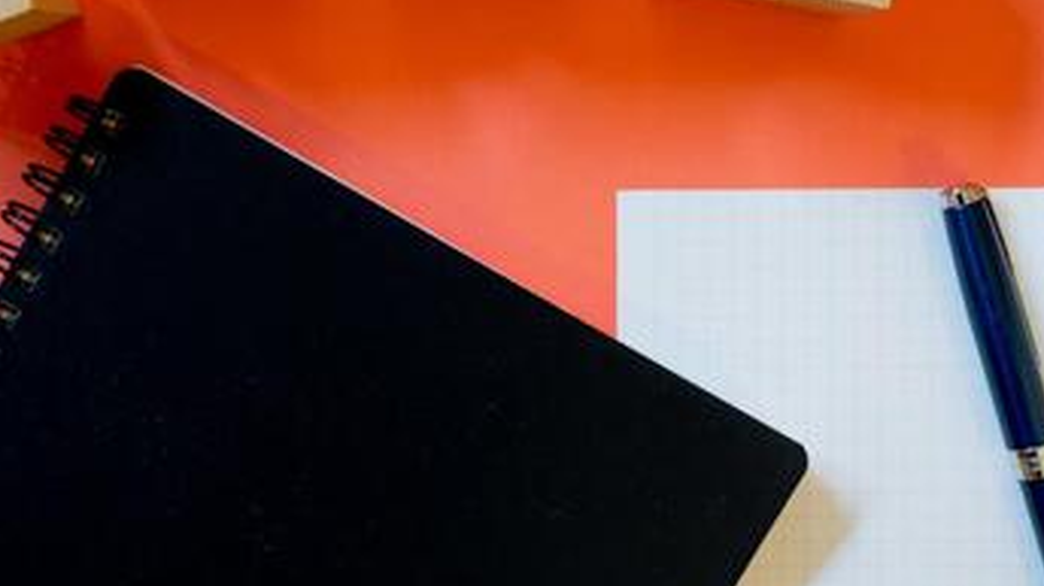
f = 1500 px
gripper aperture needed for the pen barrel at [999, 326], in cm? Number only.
1.1

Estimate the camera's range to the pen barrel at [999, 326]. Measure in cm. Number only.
29.7

